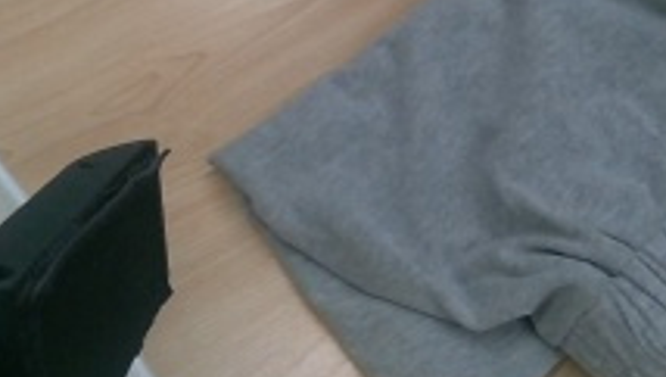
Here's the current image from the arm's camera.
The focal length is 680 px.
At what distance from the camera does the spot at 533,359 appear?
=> 9.7 in.
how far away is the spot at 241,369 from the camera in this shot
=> 10.1 in.
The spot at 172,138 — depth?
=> 12.1 in.
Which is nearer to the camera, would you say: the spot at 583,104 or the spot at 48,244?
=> The spot at 48,244.
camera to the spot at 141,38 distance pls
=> 13.2 in.
